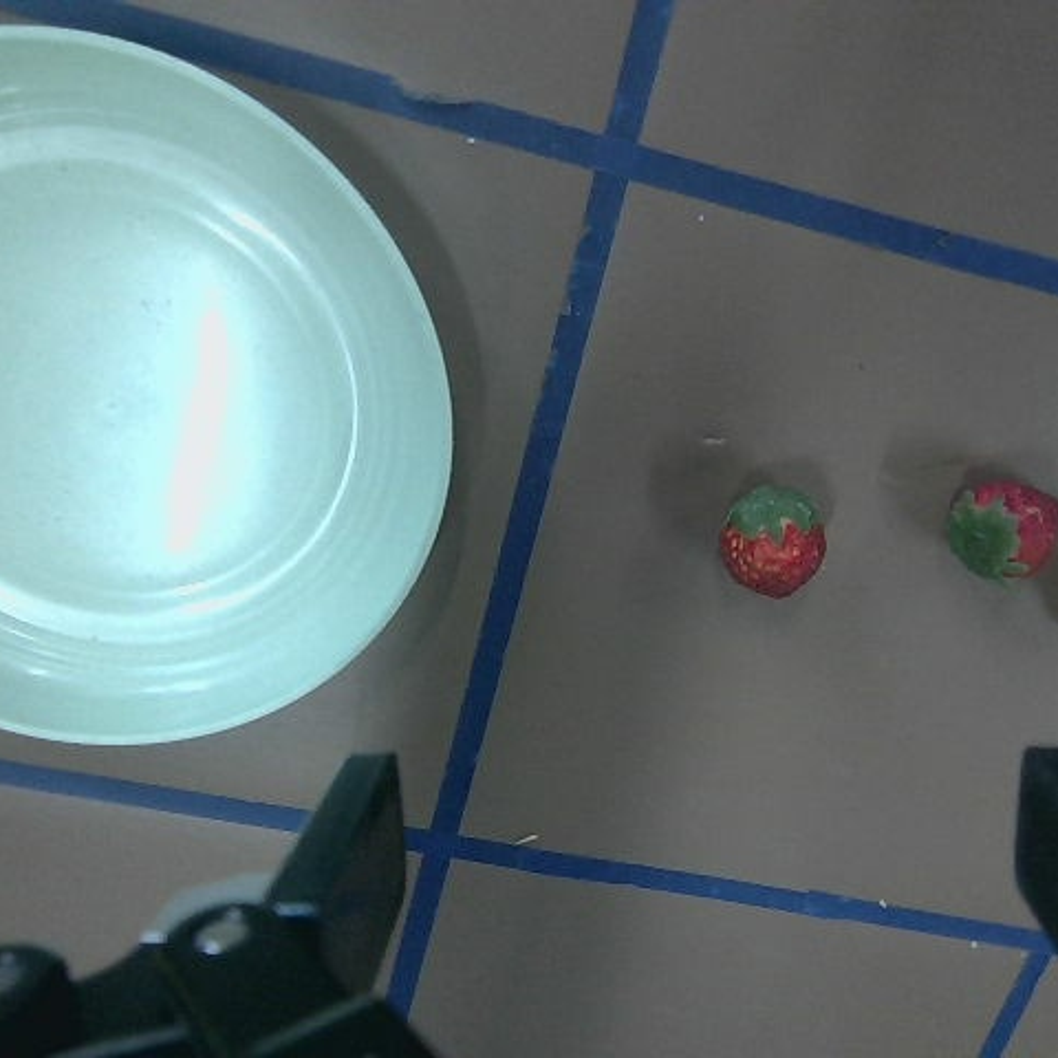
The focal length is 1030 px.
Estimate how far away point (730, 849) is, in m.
0.372
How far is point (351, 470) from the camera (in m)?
0.302
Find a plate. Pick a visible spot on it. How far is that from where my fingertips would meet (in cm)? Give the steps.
Where the fingertips would meet: pixel (706, 776), depth ≈ 15.9 cm
Plate: pixel (181, 424), depth ≈ 29.7 cm
Forward = object depth - fingertip depth = 29.7 - 15.9 = 13.8 cm
Right of the fingertips ≈ -14.1 cm
Down from the fingertips ≈ -6.8 cm
Distance = sqrt(forward^2 + right^2 + down^2) = sqrt(13.8^2 + (-14.1)^2 + (-6.8)^2) = 20.9 cm
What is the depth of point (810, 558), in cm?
30.5
